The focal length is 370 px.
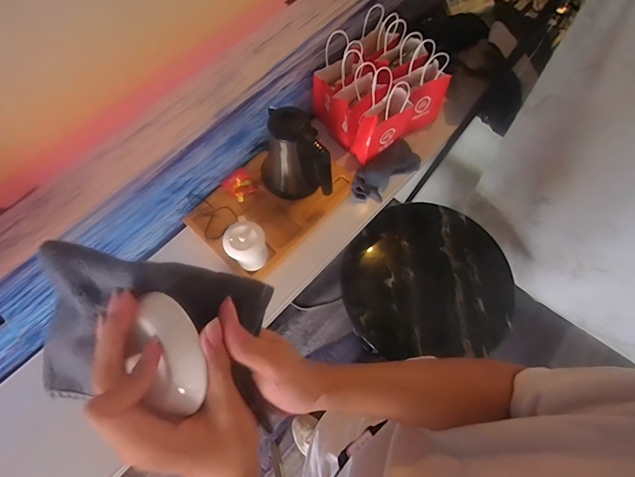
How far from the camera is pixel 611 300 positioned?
1003mm

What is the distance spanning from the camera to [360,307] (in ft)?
3.196

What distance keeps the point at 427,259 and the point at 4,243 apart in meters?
0.911

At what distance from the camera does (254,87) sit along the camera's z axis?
29.77 inches

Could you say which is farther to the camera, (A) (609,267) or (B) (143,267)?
(A) (609,267)

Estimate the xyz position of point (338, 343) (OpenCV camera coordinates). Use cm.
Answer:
(8.1, 39.7, 139.4)

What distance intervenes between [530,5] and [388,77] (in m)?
0.825

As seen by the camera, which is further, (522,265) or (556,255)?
(522,265)

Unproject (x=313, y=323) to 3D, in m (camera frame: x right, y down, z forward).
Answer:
(-0.017, 0.329, 1.425)

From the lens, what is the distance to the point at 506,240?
1123 millimetres

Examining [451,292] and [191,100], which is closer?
[191,100]

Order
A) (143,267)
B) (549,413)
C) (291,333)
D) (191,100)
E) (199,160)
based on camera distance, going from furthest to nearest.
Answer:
(291,333) → (199,160) → (191,100) → (549,413) → (143,267)

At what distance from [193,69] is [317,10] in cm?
31.0

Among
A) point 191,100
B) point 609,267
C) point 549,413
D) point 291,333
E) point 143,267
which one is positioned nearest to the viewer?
point 143,267

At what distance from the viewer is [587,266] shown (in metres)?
0.970

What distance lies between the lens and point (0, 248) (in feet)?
1.880

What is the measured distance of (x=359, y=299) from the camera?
979 mm

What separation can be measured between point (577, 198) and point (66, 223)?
1047 mm

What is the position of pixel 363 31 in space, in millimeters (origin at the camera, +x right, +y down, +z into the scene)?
(111, -497, 883)

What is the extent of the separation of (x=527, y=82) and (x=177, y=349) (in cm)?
100.6

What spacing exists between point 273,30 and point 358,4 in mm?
276

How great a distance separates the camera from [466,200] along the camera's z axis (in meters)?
1.328

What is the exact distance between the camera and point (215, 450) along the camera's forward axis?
0.229 metres
